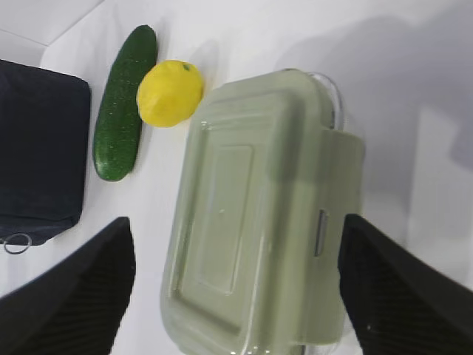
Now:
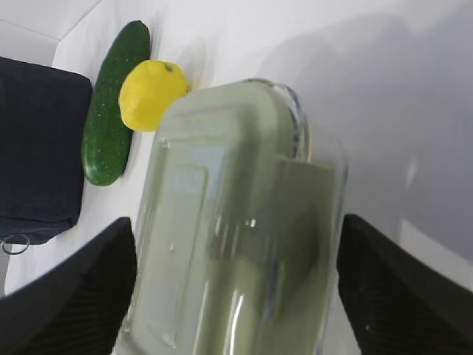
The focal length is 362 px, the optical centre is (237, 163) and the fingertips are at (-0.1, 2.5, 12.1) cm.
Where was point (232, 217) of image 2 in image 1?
[283, 179]
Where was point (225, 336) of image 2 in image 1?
[283, 278]
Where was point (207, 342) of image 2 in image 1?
[267, 281]
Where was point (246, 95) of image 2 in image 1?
[288, 81]
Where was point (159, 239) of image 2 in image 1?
[206, 207]
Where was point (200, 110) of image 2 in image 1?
[244, 97]
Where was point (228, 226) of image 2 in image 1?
[280, 187]
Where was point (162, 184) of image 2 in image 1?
[206, 163]
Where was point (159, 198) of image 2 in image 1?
[203, 175]
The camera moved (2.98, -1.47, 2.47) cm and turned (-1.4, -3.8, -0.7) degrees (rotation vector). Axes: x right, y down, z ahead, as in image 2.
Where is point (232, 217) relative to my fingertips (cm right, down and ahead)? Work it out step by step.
Same point in image 1: (283, 179)
Lens distortion: small
With the camera's turn undone = (283, 179) rotated by (1.4, 3.8, 0.7) degrees = (307, 171)
Parallax in x = 307 - 232 = 75 px
Pixels from centre = 307 - 237 = 70 px
Depth = (focal length * move right - pixels from centre * move ahead) / parallax = (362 * 2.98 - 70 * 2.47) / 75 = (1078.76 - 172.9) / 75 = 905.86 / 75 = 12.1 cm
Right of the camera = (x - centre x) * depth / focal length = (232 - 237) * 12.1 / 362 = -0.2 cm
Down from the camera = (y - centre y) * depth / focal length = (217 - 163) * 12.1 / 362 = 1.8 cm
From the fingertips = (right, down, depth) - fingertips = (-0.2, 1.8, 12.1) - (-0.1, 2.5, 12.1) = (-0.1, -0.7, 0.0) cm
Between the fingers? yes
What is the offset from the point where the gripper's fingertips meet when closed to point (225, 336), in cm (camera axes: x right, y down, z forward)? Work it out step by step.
Same point in image 1: (283, 278)
Lens distortion: small
With the camera's turn undone = (283, 278) rotated by (1.4, 3.8, 0.7) degrees = (306, 270)
Parallax in x = 306 - 225 = 81 px
Pixels from centre = 306 - 237 = 69 px
Depth = (focal length * move right - pixels from centre * move ahead) / parallax = (362 * 2.98 - 69 * 2.47) / 81 = (1078.76 - 170.43) / 81 = 908.33 / 81 = 11.2 cm
Right of the camera = (x - centre x) * depth / focal length = (225 - 237) * 11.2 / 362 = -0.4 cm
Down from the camera = (y - centre y) * depth / focal length = (336 - 163) * 11.2 / 362 = 5.4 cm
From the fingertips = (right, down, depth) - fingertips = (-0.4, 5.4, 11.2) - (-0.1, 2.5, 12.1) = (-0.3, 2.9, -0.9) cm
Between the fingers? no
